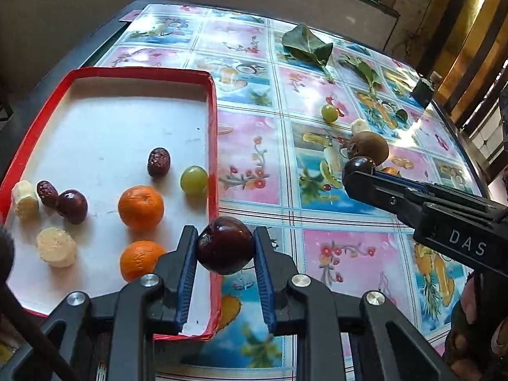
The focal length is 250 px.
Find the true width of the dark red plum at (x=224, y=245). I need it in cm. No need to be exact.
3 cm.

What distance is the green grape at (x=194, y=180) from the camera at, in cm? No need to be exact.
21 cm.

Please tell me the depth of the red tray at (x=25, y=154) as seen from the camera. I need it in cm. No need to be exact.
20 cm.

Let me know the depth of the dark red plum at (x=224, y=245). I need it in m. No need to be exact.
0.10 m.

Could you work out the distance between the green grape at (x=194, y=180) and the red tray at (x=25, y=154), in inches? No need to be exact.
7 in.

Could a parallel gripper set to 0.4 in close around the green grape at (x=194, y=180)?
No.

